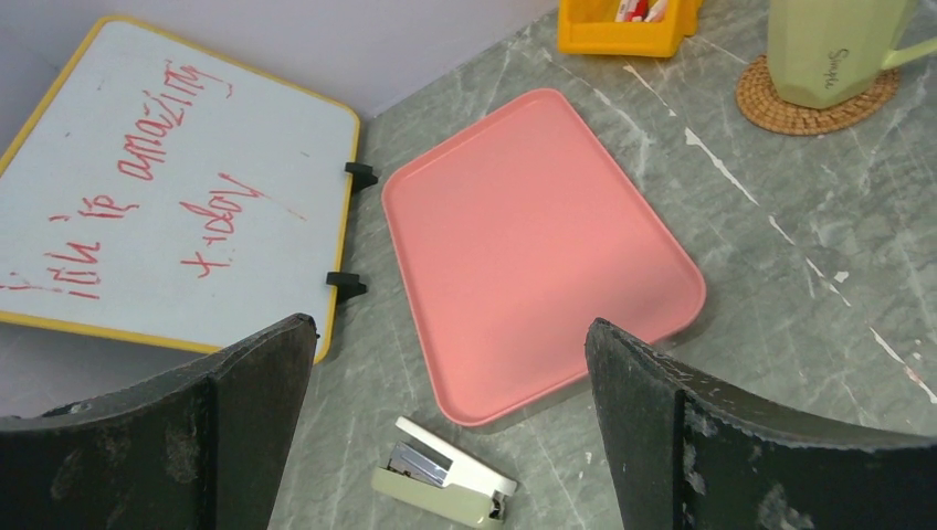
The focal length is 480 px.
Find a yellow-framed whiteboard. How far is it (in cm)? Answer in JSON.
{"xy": [166, 189], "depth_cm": 43.2}
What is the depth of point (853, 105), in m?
0.358
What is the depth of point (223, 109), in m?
0.508
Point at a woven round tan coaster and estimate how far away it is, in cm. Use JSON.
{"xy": [809, 120], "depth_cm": 36.7}
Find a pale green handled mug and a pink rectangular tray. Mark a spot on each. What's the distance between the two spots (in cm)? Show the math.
Pale green handled mug: pixel (829, 50), depth ~ 31.2 cm
Pink rectangular tray: pixel (530, 221), depth ~ 43.7 cm
Gap across the image ~ 20.8 cm
Depth gap = 43.7 - 31.2 = 12.5 cm
Straight-line distance = sqrt(gap across the image**2 + depth gap**2) = sqrt(20.8**2 + 12.5**2) = 24.3 cm
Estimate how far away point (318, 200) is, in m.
0.516
